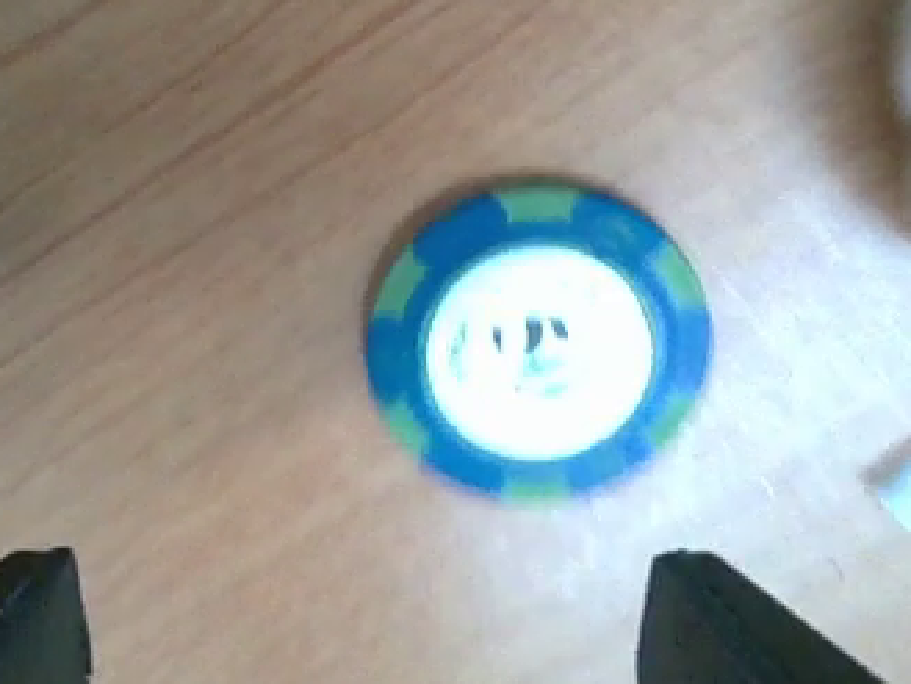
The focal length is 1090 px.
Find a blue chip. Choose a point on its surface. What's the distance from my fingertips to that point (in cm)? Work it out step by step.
Where the fingertips would meet: pixel (366, 617), depth ≈ 9.5 cm
Blue chip: pixel (538, 325), depth ≈ 12.5 cm
Ahead = object depth - fingertip depth = 12.5 - 9.5 = 3.0 cm
Right of the fingertips ≈ 2.0 cm
Down from the fingertips ≈ -2.3 cm
Distance = √(ahead² + right² + down²) = √(3.0² + 2.0² + (-2.3)²) = 4.3 cm
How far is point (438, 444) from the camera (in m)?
0.13
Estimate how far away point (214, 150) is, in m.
0.12
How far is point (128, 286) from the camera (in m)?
0.13
